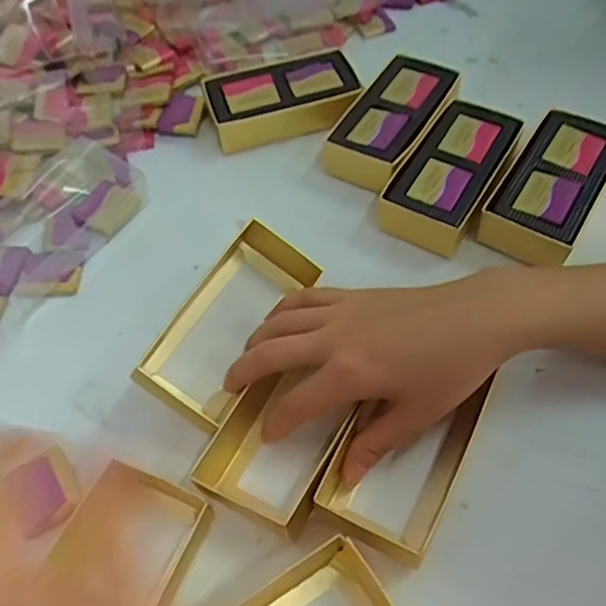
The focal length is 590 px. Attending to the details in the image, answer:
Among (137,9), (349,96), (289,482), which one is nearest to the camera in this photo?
(289,482)

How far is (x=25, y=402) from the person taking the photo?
0.353m

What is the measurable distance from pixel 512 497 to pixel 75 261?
1.001 feet

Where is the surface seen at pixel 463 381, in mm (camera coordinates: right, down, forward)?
(78, 38, 288)

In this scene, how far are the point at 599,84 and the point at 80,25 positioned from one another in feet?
1.618

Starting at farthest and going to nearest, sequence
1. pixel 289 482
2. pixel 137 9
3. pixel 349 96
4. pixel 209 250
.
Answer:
pixel 137 9, pixel 349 96, pixel 209 250, pixel 289 482

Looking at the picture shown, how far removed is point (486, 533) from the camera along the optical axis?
299mm

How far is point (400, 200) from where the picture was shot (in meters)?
0.374

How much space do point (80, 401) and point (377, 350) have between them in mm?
185

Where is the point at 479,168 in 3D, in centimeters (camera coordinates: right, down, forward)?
(11.7, -8.9, 39.1)

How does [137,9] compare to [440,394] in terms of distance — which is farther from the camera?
[137,9]

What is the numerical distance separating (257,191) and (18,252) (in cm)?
17.1

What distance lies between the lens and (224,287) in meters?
0.365

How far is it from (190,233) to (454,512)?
0.747 feet

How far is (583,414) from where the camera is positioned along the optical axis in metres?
0.334

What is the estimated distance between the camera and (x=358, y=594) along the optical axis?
0.284 m

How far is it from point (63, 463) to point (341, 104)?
314mm

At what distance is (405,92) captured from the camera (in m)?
0.444

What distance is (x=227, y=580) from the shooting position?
292 mm

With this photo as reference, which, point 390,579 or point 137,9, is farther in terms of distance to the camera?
point 137,9

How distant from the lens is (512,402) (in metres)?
0.332

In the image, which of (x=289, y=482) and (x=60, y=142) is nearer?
(x=289, y=482)

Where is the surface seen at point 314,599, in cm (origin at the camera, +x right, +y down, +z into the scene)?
(0.5, 14.1, 28.3)
